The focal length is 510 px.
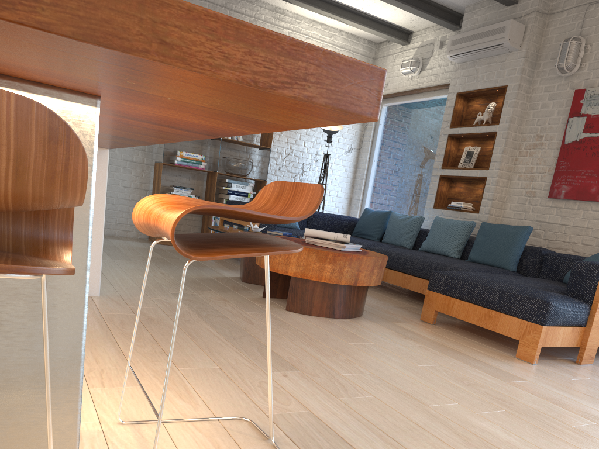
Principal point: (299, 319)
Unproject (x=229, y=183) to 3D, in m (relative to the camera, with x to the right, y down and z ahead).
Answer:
(-0.86, -1.68, 6.29)

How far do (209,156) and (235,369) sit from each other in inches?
192

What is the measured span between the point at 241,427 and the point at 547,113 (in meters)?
4.68

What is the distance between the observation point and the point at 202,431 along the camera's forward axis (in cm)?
155

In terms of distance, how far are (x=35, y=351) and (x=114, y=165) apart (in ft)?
18.2

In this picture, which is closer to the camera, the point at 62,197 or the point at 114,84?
the point at 62,197

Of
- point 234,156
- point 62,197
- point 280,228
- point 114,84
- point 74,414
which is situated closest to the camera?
point 62,197

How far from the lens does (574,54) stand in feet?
14.7

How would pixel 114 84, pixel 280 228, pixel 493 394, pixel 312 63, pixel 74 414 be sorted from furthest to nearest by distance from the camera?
pixel 280 228, pixel 493 394, pixel 74 414, pixel 114 84, pixel 312 63

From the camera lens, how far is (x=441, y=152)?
18.9ft

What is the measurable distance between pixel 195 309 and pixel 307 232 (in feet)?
3.27

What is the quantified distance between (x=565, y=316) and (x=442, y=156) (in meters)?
3.29

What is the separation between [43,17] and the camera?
53cm

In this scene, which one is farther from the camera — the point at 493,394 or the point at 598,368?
the point at 598,368

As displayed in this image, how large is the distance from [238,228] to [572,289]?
9.11ft

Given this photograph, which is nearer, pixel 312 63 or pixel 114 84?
pixel 312 63

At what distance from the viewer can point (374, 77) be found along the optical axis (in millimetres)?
731

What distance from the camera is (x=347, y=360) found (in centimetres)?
252

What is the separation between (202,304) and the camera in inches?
128

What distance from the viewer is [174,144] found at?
619 cm

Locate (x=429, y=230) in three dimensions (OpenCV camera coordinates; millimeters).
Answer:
(1438, -989, 5634)

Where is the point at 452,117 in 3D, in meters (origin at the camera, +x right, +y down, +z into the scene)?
(1.69, -2.23, 5.63)

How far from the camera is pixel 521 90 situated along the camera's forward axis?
4.93 metres
